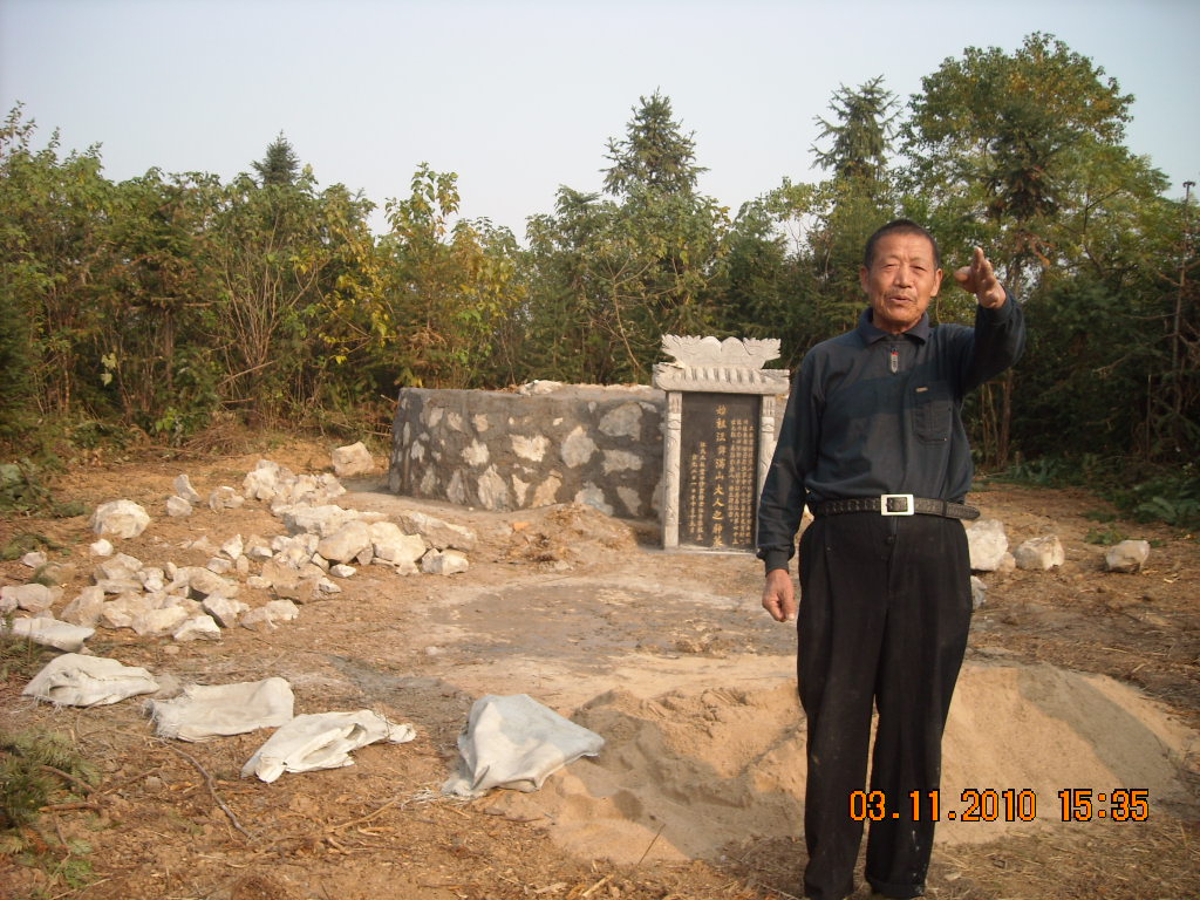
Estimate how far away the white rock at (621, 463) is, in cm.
895.0
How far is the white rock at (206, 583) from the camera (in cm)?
578.4
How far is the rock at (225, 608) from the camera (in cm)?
572.1
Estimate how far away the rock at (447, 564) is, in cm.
707.1
